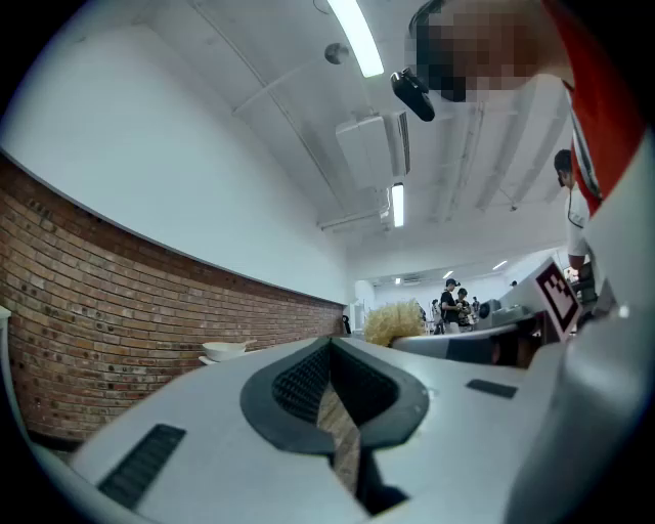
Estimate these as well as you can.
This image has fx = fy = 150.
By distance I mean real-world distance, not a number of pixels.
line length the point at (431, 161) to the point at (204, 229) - 3.38 m.
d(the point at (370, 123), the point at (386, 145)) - 0.32 m.
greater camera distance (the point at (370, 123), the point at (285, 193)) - The point at (285, 193).
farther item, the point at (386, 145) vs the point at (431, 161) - The point at (431, 161).
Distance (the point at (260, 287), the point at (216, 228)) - 0.78 m.
